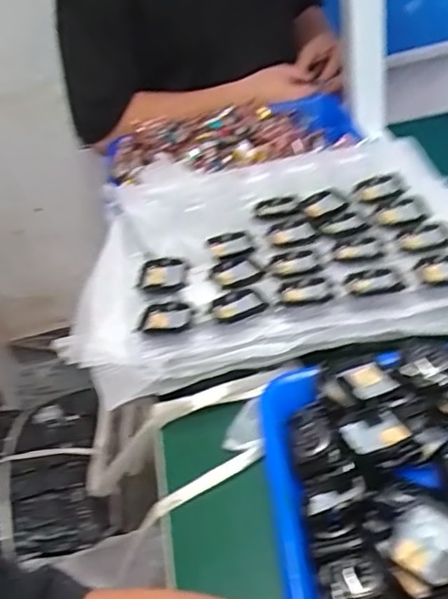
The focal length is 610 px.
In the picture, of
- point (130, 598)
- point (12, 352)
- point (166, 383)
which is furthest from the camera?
point (12, 352)

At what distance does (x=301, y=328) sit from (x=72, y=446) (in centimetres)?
77.4

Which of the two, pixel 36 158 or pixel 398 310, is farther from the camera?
pixel 36 158

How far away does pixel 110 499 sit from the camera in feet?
3.394

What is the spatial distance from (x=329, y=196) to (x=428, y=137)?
366mm

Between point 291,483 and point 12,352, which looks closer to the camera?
point 291,483

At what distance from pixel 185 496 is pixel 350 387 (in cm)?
14.1

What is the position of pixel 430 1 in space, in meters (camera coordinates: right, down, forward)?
(0.413, -0.594, 1.250)

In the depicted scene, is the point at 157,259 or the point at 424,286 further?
the point at 157,259

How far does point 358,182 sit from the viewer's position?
2.057 feet

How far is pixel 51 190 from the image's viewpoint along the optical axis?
1.432m

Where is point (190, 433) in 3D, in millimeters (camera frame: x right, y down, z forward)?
(-27, 108, 484)

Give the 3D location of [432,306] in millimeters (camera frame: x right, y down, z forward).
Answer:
(166, 6, 485)

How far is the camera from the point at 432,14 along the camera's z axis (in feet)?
4.247

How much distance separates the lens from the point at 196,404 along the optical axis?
470mm

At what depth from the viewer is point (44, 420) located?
1201mm

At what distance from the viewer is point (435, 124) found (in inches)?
34.95

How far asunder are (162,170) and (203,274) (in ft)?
0.784

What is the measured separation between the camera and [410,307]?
487mm

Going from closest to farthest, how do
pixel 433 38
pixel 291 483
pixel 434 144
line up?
pixel 291 483 < pixel 434 144 < pixel 433 38

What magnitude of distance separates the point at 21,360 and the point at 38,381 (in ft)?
0.261

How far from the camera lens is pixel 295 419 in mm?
452
